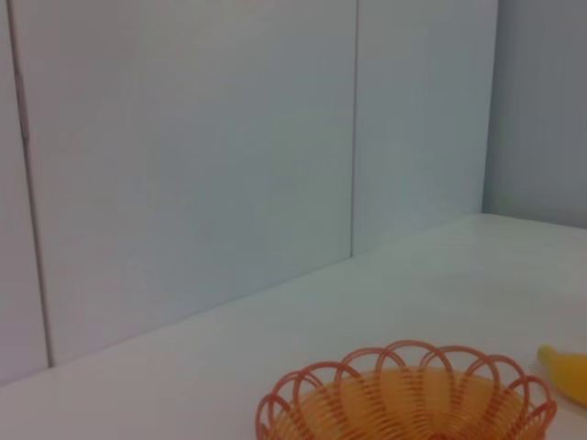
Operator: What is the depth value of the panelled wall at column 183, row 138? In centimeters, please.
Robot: 48.6
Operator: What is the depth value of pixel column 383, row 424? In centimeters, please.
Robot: 35.3
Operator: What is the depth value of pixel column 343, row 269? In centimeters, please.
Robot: 67.5
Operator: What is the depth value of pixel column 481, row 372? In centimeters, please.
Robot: 42.9
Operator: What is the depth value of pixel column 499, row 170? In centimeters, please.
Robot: 96.0
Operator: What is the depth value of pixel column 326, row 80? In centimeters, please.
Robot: 61.0
